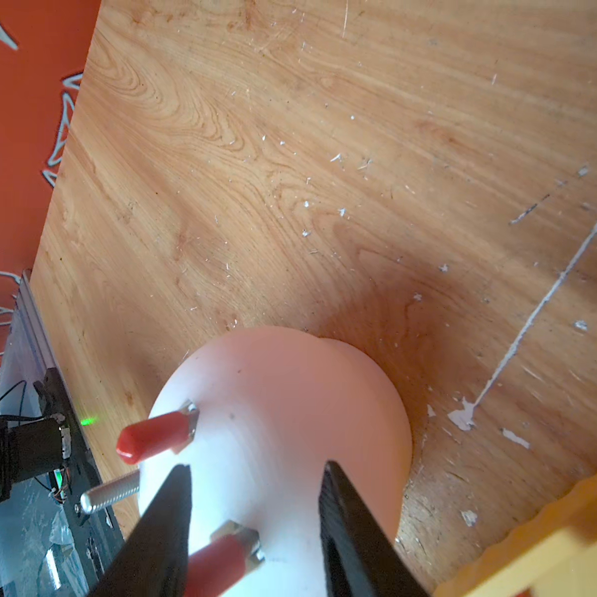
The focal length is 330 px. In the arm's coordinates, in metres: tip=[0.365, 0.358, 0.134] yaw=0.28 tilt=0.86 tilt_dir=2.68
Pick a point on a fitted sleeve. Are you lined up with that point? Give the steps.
Fitted sleeve: pixel (218, 563)
Where the gripper would land if lowered vertically: (301, 458)
Gap right in the picture: about -0.008 m
Gap up in the picture: about -0.021 m
Picture right, in the arm's axes = (cos(yaw), sin(yaw)) = (cos(0.28), sin(0.28)) = (0.961, 0.276)
Picture up, in the arm's axes = (-sin(yaw), cos(yaw)) = (-0.276, 0.961)
Move = gap right * picture right + gap up * picture up = -0.008 * (0.961, 0.276) + (-0.021) * (-0.276, 0.961) = (-0.002, -0.022) m
New position = tip + move = (0.365, 0.358) + (-0.002, -0.022) = (0.363, 0.336) m
Length of the move = sqrt((-0.002)^2 + (-0.022)^2) = 0.022 m
Lined up (within 0.02 m)? 0.022 >= 0.02, so no
